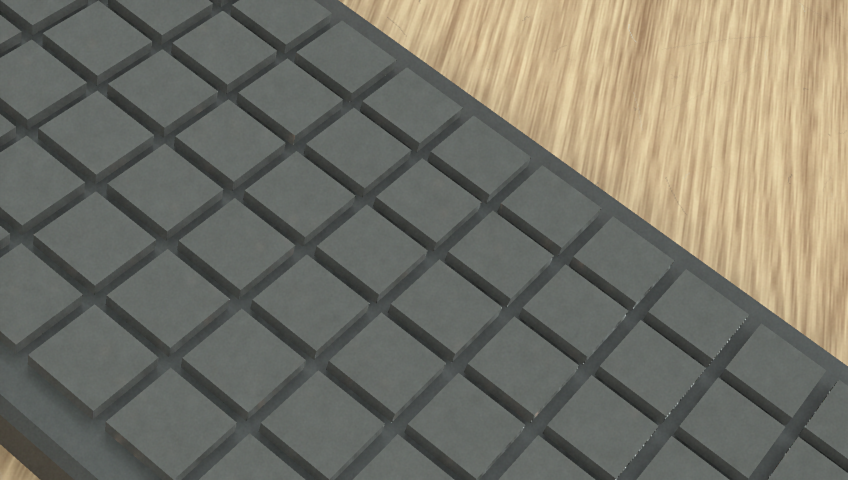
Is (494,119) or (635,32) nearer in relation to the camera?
(494,119)

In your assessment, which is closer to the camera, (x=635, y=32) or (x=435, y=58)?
(x=435, y=58)

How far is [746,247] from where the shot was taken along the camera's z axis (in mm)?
334

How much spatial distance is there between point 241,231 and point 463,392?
54 mm

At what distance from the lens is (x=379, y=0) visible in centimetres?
35.8

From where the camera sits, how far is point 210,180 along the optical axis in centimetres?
28.7

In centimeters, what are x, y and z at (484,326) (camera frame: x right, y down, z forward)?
(1.2, 1.7, 28.1)

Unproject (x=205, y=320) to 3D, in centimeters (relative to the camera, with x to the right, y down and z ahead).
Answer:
(-4.0, 1.5, 26.6)

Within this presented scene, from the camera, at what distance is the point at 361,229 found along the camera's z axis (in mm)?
288

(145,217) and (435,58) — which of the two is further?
(435,58)

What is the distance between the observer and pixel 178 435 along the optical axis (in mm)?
249

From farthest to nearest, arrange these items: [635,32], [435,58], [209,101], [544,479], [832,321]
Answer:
[635,32], [435,58], [832,321], [209,101], [544,479]

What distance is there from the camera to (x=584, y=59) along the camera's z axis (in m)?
0.362

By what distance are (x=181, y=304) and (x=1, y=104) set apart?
6.0 centimetres

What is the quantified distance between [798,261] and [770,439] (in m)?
0.068

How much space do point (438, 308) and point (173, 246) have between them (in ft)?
0.173

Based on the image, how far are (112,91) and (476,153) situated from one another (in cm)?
7.7

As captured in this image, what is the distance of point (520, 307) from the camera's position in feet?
0.947

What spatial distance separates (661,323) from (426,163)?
5.9 cm

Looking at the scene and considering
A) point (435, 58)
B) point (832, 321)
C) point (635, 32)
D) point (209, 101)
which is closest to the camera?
point (209, 101)

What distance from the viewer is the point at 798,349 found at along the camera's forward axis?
299 millimetres

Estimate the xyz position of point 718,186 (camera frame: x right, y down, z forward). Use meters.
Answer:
(0.070, -0.013, 0.344)

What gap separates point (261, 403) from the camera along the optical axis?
0.259 metres
